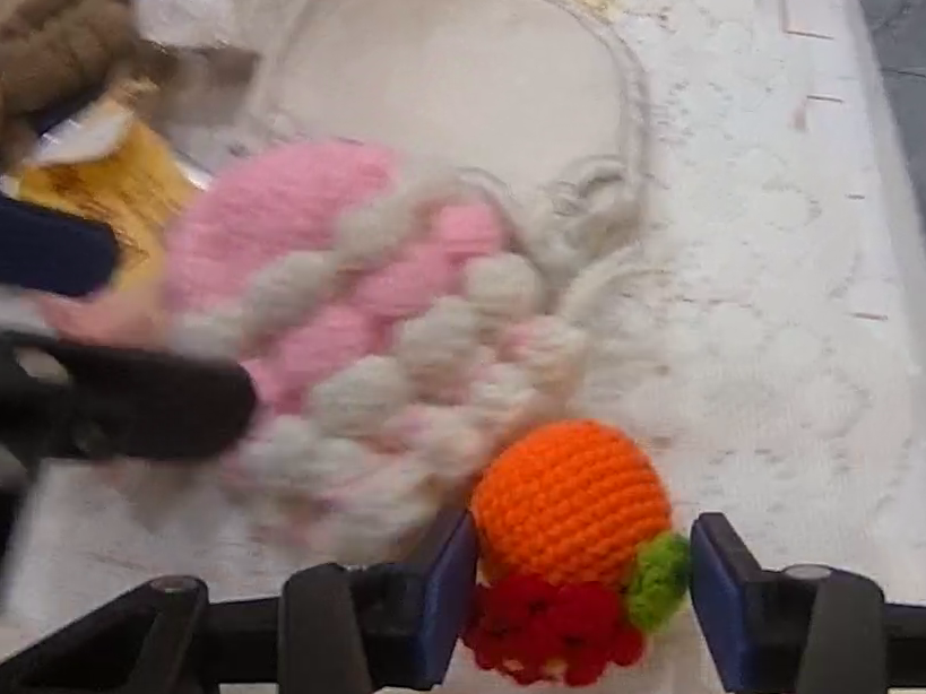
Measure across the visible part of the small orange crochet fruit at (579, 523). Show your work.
Real span ≈ 4.8 cm
Endpoints: (571, 684), (585, 420)
Span in the image = √((585 − 571)² + (684 − 420)²) = 264 px
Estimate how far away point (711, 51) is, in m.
0.301
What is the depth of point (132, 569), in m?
0.184
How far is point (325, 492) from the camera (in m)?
0.164
